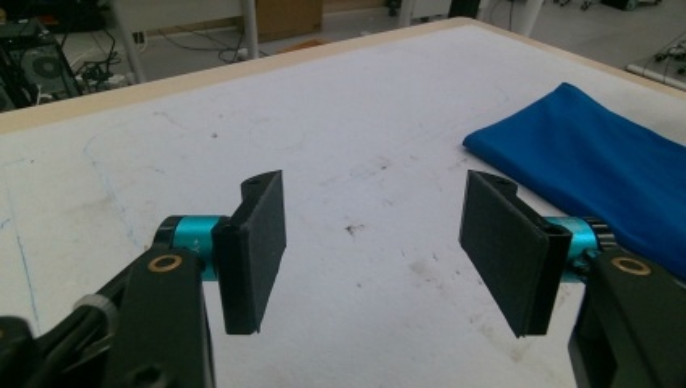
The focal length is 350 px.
- Estimate the distance from the camera to the blue cloth at x=597, y=173. Tell me briefly.
- 30.0 centimetres, roughly.
- Could you check if the surface at x=567, y=324 is closer to the camera than 25 centimetres? Return a boolean.
- true
- From the viewpoint of this shot, is the surface at x=89, y=152 under 41 centimetres away? Return a boolean.
- true
- Compute the norm of the vector from the blue cloth at x=597, y=173 to the surface at x=338, y=160. Tell me briefly.
- About 22.4 centimetres apart.
- camera to the surface at x=115, y=80 distance pls
Tell me briefly.
- I'd say 165.8 centimetres.
- How far away from the viewer does the surface at x=97, y=327 sit? Tell me briefly.
- Roughly 6.4 centimetres from the viewpoint.
- Report the depth value at the surface at x=253, y=75. Tell me briefly.
- 41.2 centimetres, roughly.
- Let me check the distance from the surface at x=115, y=80 to the surface at x=567, y=324. Tell me briefly.
- roughly 199.2 centimetres
